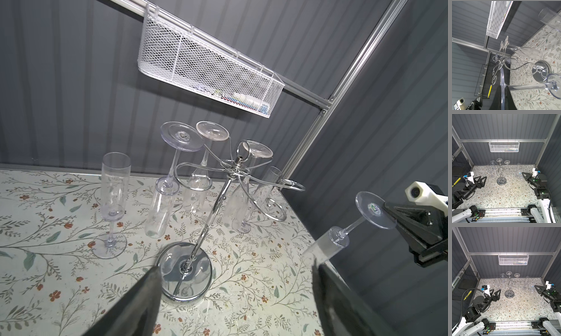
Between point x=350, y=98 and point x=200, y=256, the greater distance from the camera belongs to point x=350, y=98.
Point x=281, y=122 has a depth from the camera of 81.9 centimeters.
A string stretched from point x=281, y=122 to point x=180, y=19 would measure 52.0 centimeters.
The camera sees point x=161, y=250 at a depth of 51.7 centimeters.
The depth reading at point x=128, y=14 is 46.0 centimeters.
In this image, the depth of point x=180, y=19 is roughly 48.3 centimeters.
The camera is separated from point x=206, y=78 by 49.1 centimeters.
